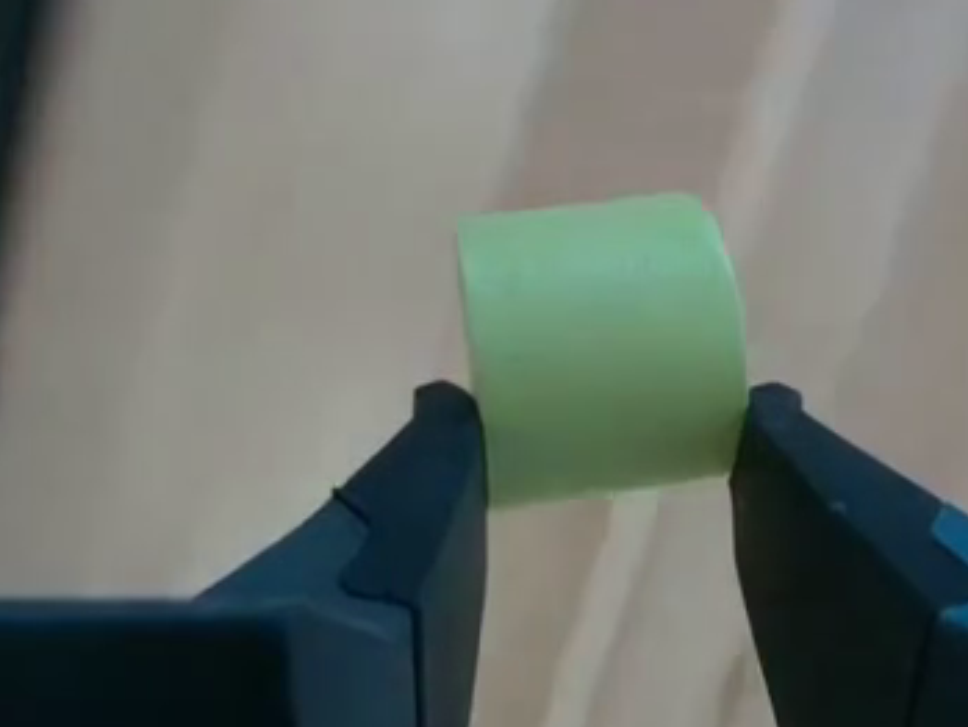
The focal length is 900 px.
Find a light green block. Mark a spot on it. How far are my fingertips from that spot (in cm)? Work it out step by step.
Where the fingertips would meet: pixel (615, 430), depth: about 11.0 cm
Light green block: pixel (600, 303), depth: about 9.8 cm
Forward = object depth - fingertip depth = 9.8 - 11.0 = -1.2 cm
Right of the fingertips: about -0.3 cm
Down from the fingertips: about -1.6 cm
Straight-line distance = sqrt(forward^2 + right^2 + down^2) = sqrt((-1.2)^2 + (-0.3)^2 + (-1.6)^2) = 2.0 cm
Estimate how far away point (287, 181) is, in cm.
19.4
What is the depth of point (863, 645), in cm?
7.0
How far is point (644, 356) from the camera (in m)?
0.10
